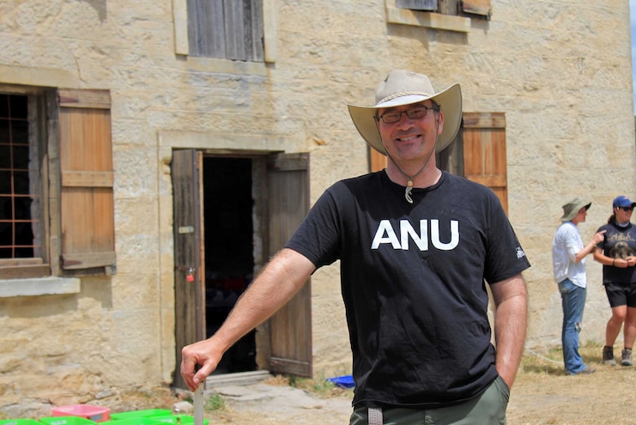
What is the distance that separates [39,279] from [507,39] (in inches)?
230

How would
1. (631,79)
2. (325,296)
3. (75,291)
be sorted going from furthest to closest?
(631,79), (325,296), (75,291)

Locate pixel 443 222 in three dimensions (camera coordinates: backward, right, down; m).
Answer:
(-2.99, 0.41, 0.03)

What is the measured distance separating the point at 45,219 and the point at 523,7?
5941 millimetres

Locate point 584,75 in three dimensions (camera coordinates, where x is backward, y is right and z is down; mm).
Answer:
(-10924, 3184, -1633)

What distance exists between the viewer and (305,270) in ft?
9.68

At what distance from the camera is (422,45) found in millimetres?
9744

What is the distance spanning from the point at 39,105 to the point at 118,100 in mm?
643

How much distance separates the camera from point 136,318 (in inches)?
312

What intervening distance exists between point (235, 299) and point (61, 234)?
10.7ft

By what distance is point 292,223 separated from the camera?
28.7 ft

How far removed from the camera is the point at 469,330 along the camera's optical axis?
2.92m

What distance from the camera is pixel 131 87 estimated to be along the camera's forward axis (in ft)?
26.0

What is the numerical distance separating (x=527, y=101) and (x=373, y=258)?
7.96 m

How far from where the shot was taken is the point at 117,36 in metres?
7.86

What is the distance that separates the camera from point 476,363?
2921mm

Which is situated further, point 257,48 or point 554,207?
point 554,207

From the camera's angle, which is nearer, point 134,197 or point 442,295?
point 442,295

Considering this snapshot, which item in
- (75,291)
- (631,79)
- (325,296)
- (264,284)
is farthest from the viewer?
(631,79)

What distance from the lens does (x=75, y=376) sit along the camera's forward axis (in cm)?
760

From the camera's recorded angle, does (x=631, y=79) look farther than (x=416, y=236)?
Yes

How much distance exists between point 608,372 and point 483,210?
6763mm

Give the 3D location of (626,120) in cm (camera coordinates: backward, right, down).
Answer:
(-1123, 380, -113)
